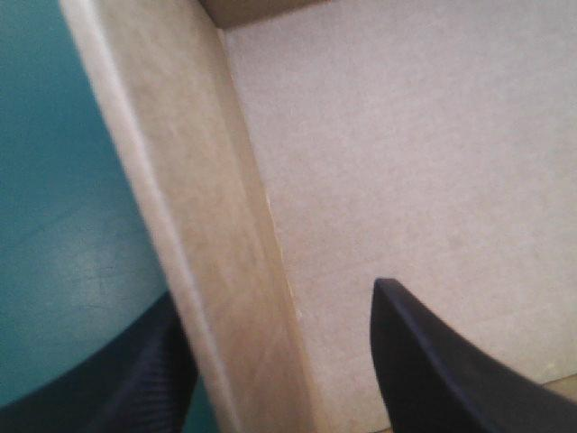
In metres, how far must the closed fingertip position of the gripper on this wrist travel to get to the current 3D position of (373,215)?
0.07

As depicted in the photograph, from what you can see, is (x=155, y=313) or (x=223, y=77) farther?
(x=223, y=77)

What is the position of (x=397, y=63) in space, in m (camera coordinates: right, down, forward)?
(0.043, -0.050, 0.170)

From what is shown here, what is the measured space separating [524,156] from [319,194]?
0.266 feet

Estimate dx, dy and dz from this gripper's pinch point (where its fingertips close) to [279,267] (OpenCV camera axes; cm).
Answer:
(-0.4, -0.3, 5.3)

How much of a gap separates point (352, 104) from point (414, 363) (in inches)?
4.29

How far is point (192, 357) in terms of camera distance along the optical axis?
107mm

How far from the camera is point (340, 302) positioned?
184 mm

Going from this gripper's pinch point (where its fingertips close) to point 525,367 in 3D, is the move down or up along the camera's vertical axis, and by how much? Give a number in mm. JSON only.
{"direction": "down", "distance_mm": 42}

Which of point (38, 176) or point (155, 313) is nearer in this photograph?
point (155, 313)

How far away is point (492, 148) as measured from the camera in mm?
176

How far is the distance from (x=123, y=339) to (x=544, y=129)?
167 mm

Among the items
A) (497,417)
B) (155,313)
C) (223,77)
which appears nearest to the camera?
(497,417)

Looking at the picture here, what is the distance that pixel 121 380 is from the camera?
2.84 inches

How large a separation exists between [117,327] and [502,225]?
16.3 cm

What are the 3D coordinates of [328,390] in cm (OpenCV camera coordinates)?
(1.8, 8.3, 19.0)

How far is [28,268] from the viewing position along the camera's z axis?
18.2 cm

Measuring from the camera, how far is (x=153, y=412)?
81 millimetres

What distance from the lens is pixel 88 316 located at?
0.19m

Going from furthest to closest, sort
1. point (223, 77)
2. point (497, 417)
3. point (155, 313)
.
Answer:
point (223, 77)
point (155, 313)
point (497, 417)

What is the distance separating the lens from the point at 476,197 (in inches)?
7.03

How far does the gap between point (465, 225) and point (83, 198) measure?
152mm

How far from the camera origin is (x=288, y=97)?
0.17 meters

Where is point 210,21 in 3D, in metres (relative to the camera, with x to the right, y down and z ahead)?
(-0.026, -0.061, 0.158)

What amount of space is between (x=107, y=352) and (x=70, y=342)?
125 mm

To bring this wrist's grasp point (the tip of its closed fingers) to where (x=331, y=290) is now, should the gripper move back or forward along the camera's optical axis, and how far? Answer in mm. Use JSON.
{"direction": "forward", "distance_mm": 64}

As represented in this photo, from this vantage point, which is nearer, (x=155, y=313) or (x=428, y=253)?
(x=155, y=313)
